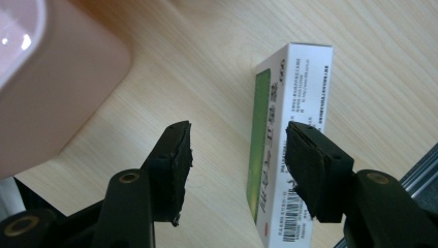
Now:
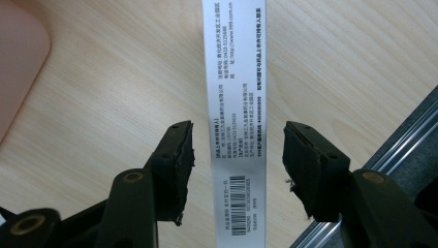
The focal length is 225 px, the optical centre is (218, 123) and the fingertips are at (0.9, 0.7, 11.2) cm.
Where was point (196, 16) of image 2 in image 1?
[251, 59]
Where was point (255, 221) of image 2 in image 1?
[304, 230]
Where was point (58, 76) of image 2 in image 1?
[128, 93]
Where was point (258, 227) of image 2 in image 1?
[305, 236]
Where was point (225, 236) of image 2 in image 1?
[277, 241]
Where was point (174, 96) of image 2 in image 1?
[222, 121]
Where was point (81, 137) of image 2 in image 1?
[135, 146]
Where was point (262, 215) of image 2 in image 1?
[310, 225]
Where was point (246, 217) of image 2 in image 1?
[297, 225]
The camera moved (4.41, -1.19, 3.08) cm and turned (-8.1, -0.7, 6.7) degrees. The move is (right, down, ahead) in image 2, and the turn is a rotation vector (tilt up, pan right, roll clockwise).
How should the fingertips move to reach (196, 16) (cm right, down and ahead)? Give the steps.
In image 1: (251, 59)
Lens distortion: small
With the camera's turn undone = (251, 59) rotated by (8.1, 0.7, -6.7) degrees = (246, 19)
Parallax in x = 246 - 196 = 50 px
Pixels from centre = 246 - 218 = 28 px
Depth = (focal length * move right - pixels from centre * move ahead) / parallax = (225 * 4.41 - 28 * 3.08) / 50 = (992.25 - 86.24) / 50 = 906.01 / 50 = 18.1 cm
Right of the camera = (x - centre x) * depth / focal length = (196 - 218) * 18.1 / 225 = -1.8 cm
Down from the camera = (y - centre y) * depth / focal length = (16 - 123) * 18.1 / 225 = -8.6 cm
Offset = (right, down, depth) - fingertips = (-1.8, -8.6, 18.1) - (0.9, 0.7, 11.2) = (-2.7, -9.3, 6.9) cm
Between the fingers? no
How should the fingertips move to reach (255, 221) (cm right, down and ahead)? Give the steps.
In image 1: (304, 230)
Lens distortion: small
With the camera's turn undone = (304, 230) rotated by (8.1, 0.7, -6.7) degrees = (312, 184)
Parallax in x = 312 - 255 = 57 px
Pixels from centre = 312 - 218 = 94 px
Depth = (focal length * move right - pixels from centre * move ahead) / parallax = (225 * 4.41 - 94 * 3.08) / 57 = (992.25 - 289.52) / 57 = 702.73 / 57 = 12.3 cm
Right of the camera = (x - centre x) * depth / focal length = (255 - 218) * 12.3 / 225 = 2.0 cm
Down from the camera = (y - centre y) * depth / focal length = (221 - 123) * 12.3 / 225 = 5.4 cm
Offset = (right, down, depth) - fingertips = (2.0, 5.4, 12.3) - (0.9, 0.7, 11.2) = (1.1, 4.7, 1.1) cm
Between the fingers? no
